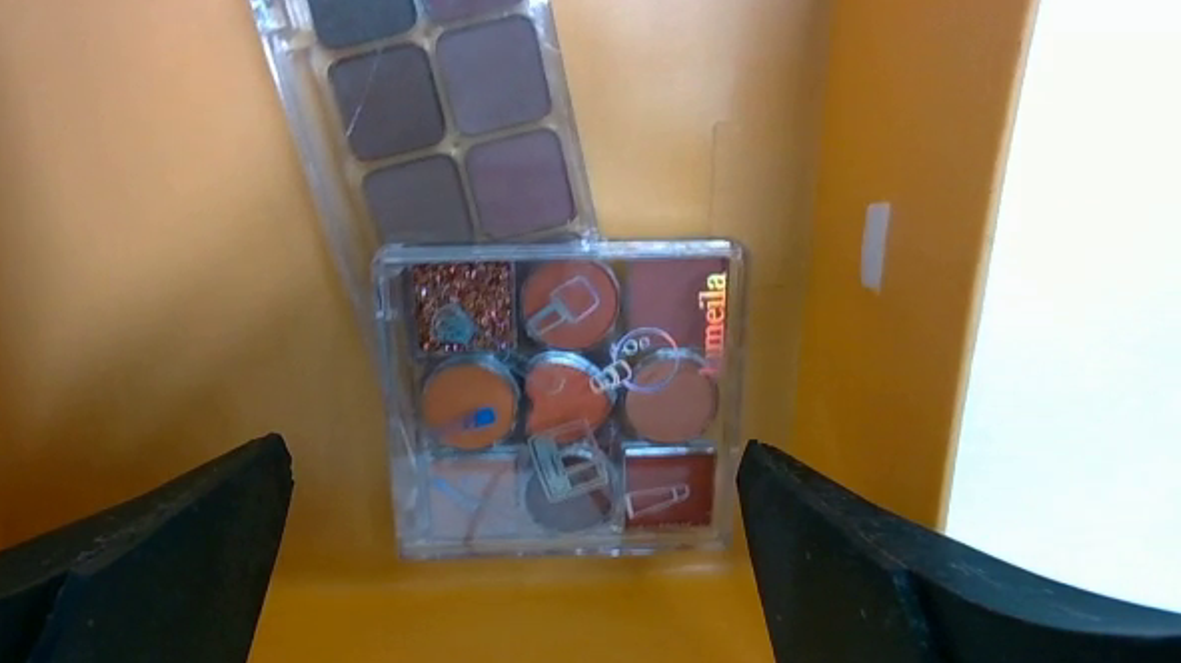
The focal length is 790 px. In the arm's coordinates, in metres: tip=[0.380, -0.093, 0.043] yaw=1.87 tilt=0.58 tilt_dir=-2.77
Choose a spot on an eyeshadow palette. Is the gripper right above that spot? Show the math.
Eyeshadow palette: at (566, 378)
Going straight down, the gripper lands at: (521, 417)
Error right in the image ≈ 0.010 m
Error up in the image ≈ 0.008 m
Image right, in the arm's axes = (cos(yaw), sin(yaw)) = (cos(1.87), sin(1.87)) = (-0.295, 0.956)
Image up, in the arm's axes = (-sin(yaw), cos(yaw)) = (-0.956, -0.295)
Move = error right × image right + error up × image up = 0.010 × (-0.295, 0.956) + 0.008 × (-0.956, -0.295) = (-0.011, 0.007) m
Target = tip + move = (0.380, -0.093) + (-0.011, 0.007) = (0.369, -0.086) m
Length of the move = √((-0.011)² + 0.007²) = 0.013 m
Lined up (within 0.02 m)? 0.013 < 0.02, so yes
